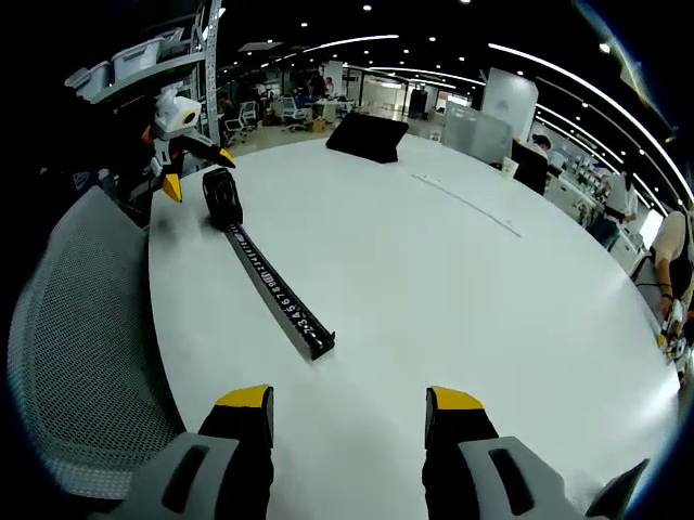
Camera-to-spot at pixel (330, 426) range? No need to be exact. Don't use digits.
Six inches
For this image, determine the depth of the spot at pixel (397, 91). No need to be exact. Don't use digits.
One hundred fifty-nine inches
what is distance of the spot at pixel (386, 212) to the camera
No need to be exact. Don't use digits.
Fourteen inches
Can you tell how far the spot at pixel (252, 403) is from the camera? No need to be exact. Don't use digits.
Three inches
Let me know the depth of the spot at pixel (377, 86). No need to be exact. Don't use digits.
One hundred fifty-three inches
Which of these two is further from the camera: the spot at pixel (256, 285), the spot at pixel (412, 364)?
The spot at pixel (256, 285)
